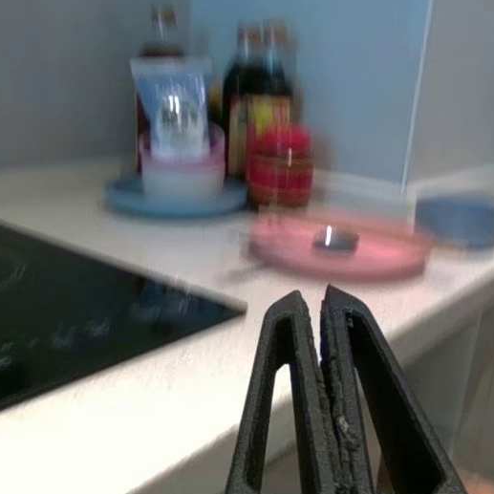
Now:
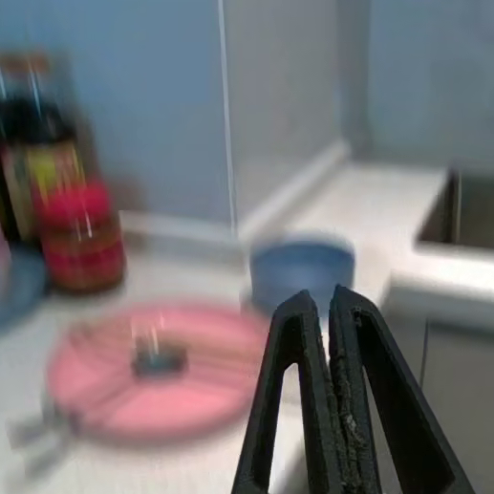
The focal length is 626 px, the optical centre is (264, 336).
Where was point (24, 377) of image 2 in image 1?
[226, 241]
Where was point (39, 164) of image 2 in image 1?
[260, 111]
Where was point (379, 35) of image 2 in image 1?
out of view
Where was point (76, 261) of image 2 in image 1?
[275, 180]
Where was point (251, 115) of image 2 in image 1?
[435, 98]
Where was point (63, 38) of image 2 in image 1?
[298, 23]
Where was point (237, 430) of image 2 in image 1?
[392, 286]
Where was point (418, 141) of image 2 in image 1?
out of view
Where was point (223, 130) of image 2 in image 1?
[411, 101]
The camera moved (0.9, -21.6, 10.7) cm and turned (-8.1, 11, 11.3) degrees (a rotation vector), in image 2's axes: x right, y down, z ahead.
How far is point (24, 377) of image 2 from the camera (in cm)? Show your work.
In image 1: (226, 241)
Lens distortion: small
Corrected for the turn = (226, 241) rotated by (8.1, -11, -11.3) degrees = (71, 166)
Shift in y = 166 − 377 = -211 px
Pixels from centre = 166 − 336 = -170 px
Depth = (focal length × move down − pixels from centre × move ahead) ÷ shift = (626 × (-21.6) − (-170) × 10.7) ÷ (-211) = (-13521.6 − (-1819)) ÷ (-211) = -11702.6 ÷ (-211) = 55.5 cm
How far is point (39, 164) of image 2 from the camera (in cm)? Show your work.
In image 1: (260, 111)
Lens distortion: small
Corrected for the turn = (260, 111) rotated by (8.1, -11, -11.3) degrees = (76, 15)
Shift in y = 15 − 164 = -149 px
Pixels from centre = 15 − 336 = -321 px
Depth = (focal length × move down − pixels from centre × move ahead) ÷ shift = (626 × (-21.6) − (-321) × 10.7) ÷ (-149) = (-13521.6 − (-3434.7)) ÷ (-149) = -10086.9 ÷ (-149) = 67.7 cm
